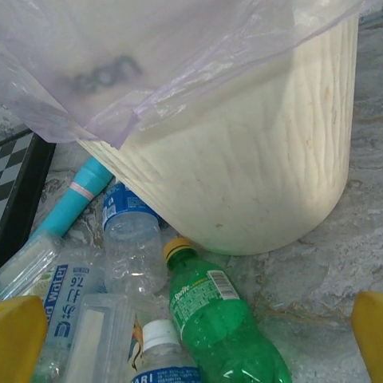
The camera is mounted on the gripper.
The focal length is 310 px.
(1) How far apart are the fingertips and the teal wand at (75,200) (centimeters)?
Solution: Roughly 37.8 cm.
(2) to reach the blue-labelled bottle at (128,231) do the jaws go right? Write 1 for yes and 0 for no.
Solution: 0
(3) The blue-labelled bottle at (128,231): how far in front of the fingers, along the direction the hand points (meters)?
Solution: About 0.203 m.
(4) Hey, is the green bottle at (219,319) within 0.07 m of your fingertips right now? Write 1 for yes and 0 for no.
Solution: 0
